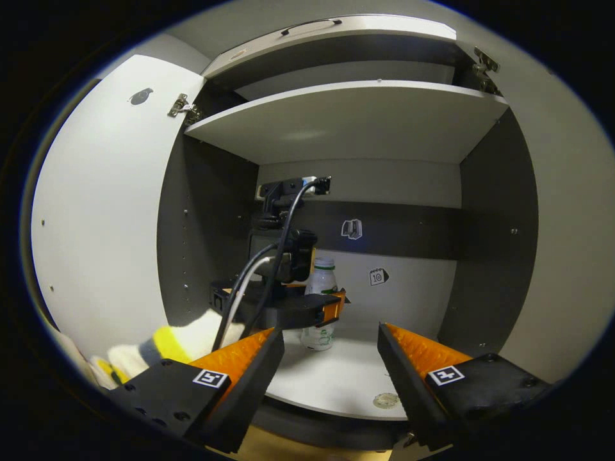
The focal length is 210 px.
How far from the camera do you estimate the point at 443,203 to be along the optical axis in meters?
0.343

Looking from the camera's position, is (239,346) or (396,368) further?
(239,346)

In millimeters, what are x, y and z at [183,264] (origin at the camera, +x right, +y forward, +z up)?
(-241, 340, -72)

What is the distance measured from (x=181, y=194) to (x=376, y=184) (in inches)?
15.22

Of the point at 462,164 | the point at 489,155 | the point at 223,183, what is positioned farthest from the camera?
the point at 223,183

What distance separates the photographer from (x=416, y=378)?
0.060 meters

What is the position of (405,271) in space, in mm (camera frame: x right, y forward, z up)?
(196, 374, -93)

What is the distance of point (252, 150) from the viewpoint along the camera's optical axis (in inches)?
16.58

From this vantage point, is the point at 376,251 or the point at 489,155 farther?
the point at 376,251

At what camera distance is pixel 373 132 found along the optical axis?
0.285 meters

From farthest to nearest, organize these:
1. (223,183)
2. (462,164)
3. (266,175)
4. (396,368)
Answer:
(266,175) > (223,183) > (462,164) > (396,368)

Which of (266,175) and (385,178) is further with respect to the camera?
(266,175)

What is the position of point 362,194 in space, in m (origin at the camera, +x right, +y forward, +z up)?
(0.114, 0.413, 0.087)

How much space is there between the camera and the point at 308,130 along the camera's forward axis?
30.9 cm

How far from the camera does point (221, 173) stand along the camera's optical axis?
0.413 m

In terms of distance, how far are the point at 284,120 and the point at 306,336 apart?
1.400 feet

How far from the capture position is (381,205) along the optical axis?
395 mm

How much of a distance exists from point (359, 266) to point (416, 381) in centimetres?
36.1

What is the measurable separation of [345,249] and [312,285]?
0.123 meters

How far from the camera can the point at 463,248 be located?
299 millimetres

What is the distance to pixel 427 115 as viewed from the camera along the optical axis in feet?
0.648

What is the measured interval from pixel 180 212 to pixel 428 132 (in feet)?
1.471

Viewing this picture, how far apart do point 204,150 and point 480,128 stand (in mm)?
488
